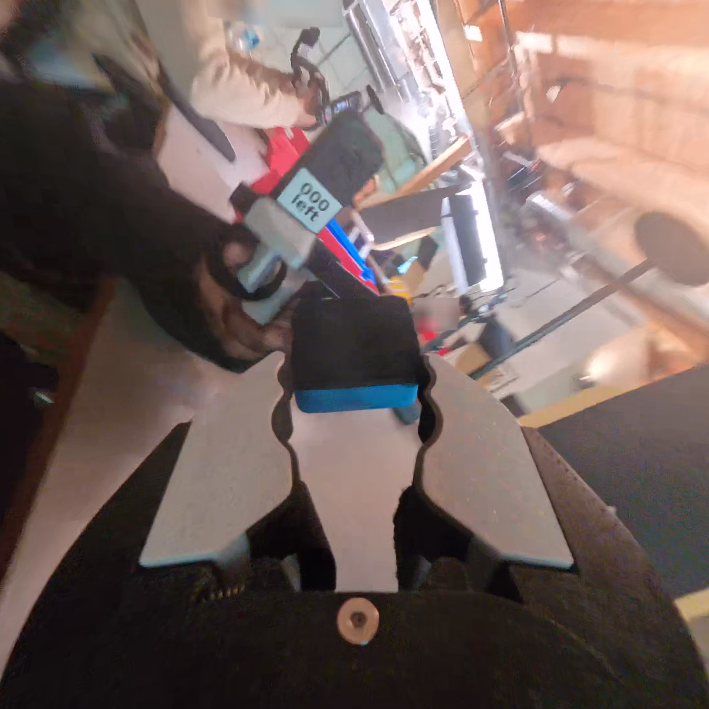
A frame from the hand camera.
From this vantage point, how far off is the spot at (271,85)?
about 882 mm
Where along the depth axis is the spot at (576,111), counting from the camera?
about 4126 mm
Estimate the camera's range to the spot at (386,39).
about 5188 mm
For this image, is the camera closer to the spot at (170,655) or not, when compared with the spot at (368,417)?
yep
camera to the spot at (585,260) longer than camera to the spot at (408,400)?
yep
